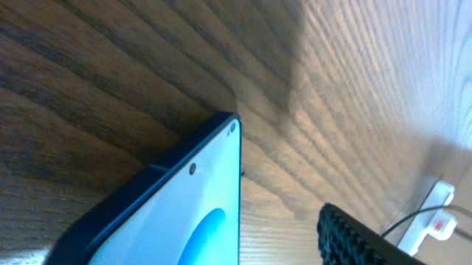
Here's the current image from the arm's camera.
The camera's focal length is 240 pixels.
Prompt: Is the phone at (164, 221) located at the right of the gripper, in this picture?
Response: No

